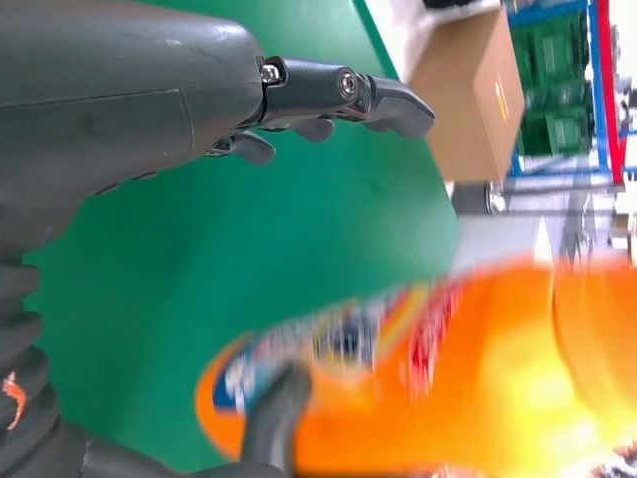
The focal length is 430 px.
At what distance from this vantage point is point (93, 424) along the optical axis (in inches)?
12.42

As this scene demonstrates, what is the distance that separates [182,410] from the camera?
38.1 cm

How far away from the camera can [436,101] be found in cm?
68.4

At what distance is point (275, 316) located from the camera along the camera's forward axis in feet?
1.592

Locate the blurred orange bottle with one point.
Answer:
(506, 368)

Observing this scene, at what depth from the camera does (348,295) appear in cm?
60.5
